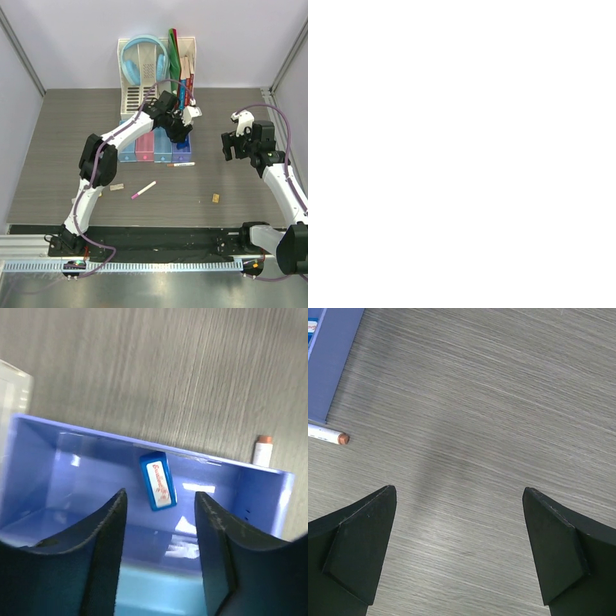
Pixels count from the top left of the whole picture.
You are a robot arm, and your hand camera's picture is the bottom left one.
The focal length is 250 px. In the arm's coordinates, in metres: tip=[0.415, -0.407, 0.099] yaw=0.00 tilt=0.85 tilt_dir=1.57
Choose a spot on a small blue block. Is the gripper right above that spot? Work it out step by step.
Small blue block: pixel (158, 481)
Going straight down, the gripper lands at: (163, 490)
Offset right in the picture ≈ -0.003 m
Offset up in the picture ≈ 0.006 m
Picture right, in the arm's axes = (cos(yaw), sin(yaw)) = (cos(0.00), sin(0.00)) = (1.000, 0.000)
Picture up, in the arm's axes = (-sin(yaw), cos(yaw)) = (0.000, 1.000)
Move = offset right · picture right + offset up · picture up = -0.003 · (1.000, 0.000) + 0.006 · (0.000, 1.000) = (-0.003, 0.006) m
Goal = tip + move = (0.415, -0.407) + (-0.003, 0.006) = (0.412, -0.401) m
Distance to move = √((-0.003)² + 0.006²) = 0.007 m
Lined up (within 0.02 m)? 0.007 < 0.02, so yes
